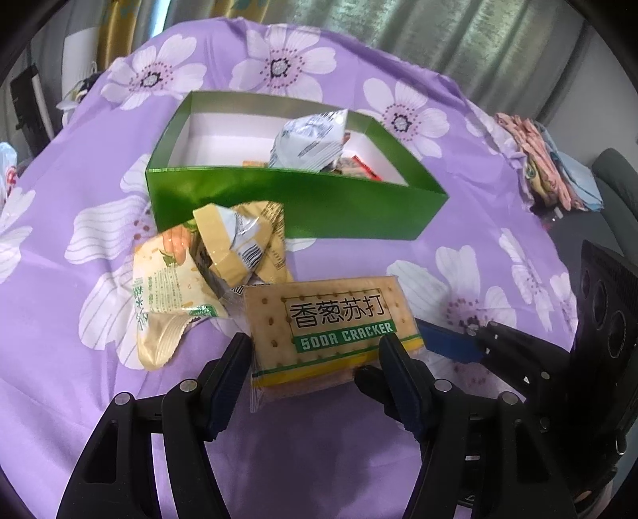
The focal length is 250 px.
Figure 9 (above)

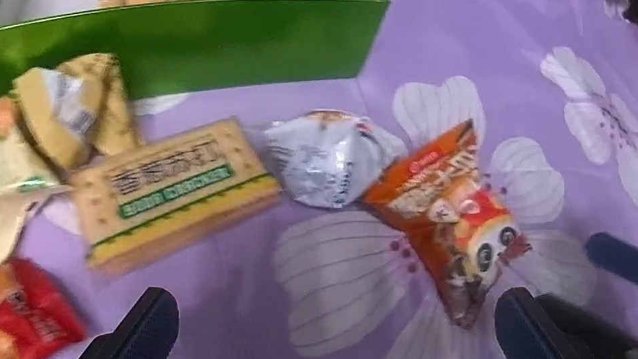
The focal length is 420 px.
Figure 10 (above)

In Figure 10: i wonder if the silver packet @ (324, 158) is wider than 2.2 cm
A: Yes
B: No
A
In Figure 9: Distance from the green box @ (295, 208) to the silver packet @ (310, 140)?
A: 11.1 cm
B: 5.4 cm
B
